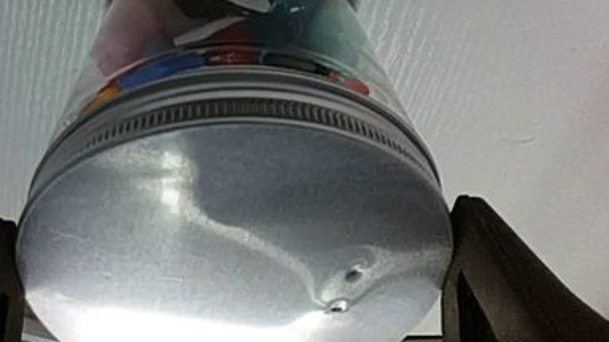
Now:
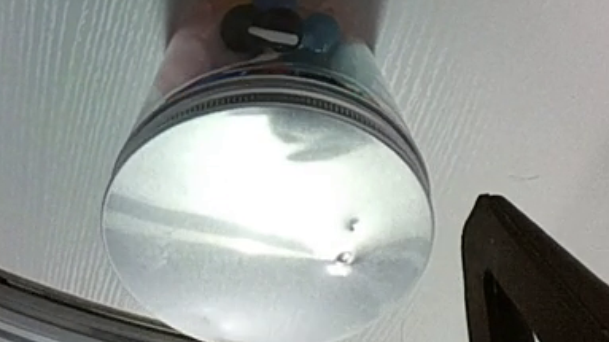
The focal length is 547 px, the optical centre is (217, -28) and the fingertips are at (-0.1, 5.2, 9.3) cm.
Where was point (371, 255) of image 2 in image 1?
[369, 296]
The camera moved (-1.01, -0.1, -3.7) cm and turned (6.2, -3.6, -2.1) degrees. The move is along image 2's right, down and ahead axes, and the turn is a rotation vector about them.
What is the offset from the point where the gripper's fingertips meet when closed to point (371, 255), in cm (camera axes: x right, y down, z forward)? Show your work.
In image 1: (369, 296)
Lens distortion: large, but it mostly cancels out here
Corrected for the turn = (369, 296) rotated by (-6.2, 3.6, 2.1) degrees = (406, 396)
Parallax in y = 396 - 255 = 141 px
Pixels from centre = 396 - (-28) = 424 px
Depth = (focal length × move down - pixels from centre × move ahead) / parallax = (547 × (-0.1) - 424 × (-3.7)) / 141 = (-54.7 - (-1568.8)) / 141 = 1514.1 / 141 = 10.7 cm
Right of the camera ≈ 3.4 cm
Down from the camera ≈ 6.2 cm
From the fingertips = (right, down, depth) - fingertips = (3.4, 6.2, 10.7) - (-0.1, 5.2, 9.3) = (3.5, 1.0, 1.4) cm
Between the fingers? maybe
